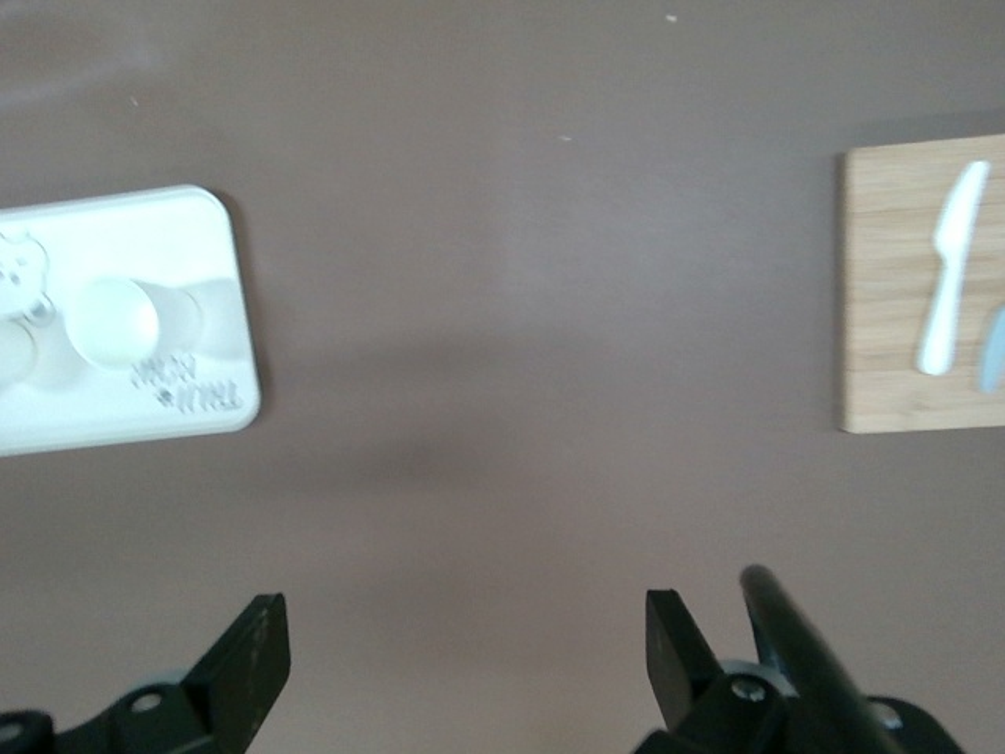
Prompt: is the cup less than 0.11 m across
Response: yep

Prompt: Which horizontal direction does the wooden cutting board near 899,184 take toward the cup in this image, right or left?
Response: left

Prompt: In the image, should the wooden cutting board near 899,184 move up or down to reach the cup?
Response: down

